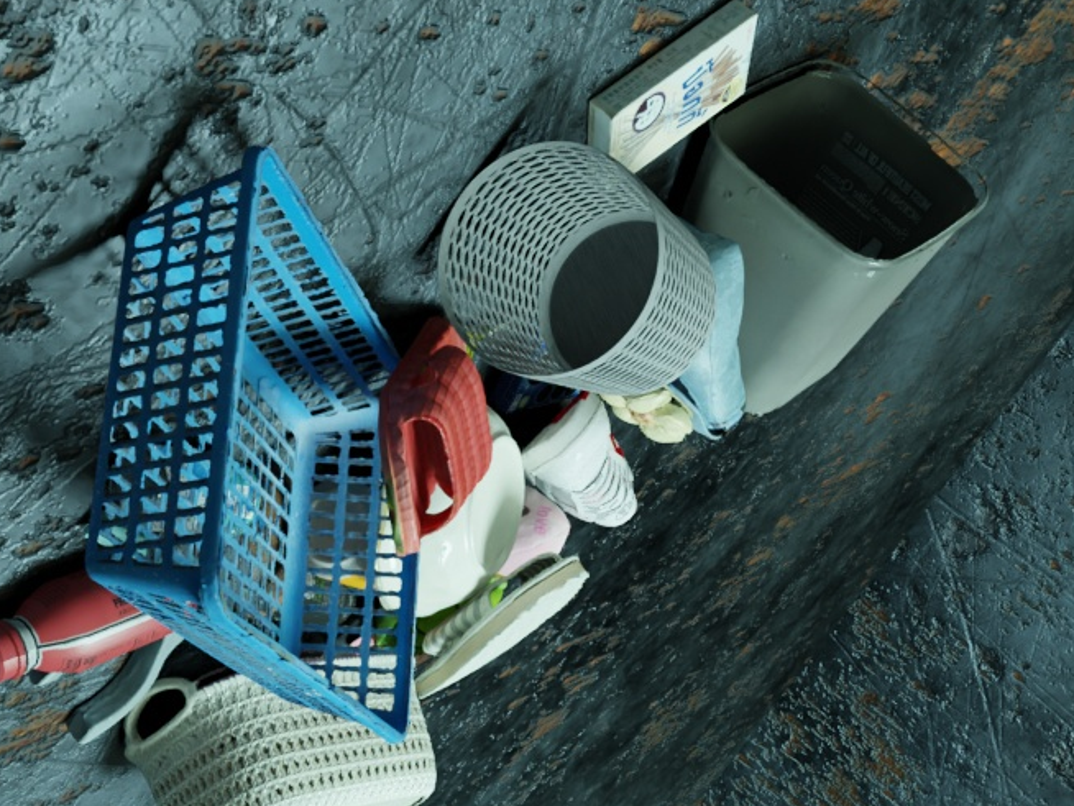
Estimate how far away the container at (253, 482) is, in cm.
90.3
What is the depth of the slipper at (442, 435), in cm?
102.0
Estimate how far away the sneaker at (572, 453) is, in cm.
129.2
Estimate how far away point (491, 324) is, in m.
1.151
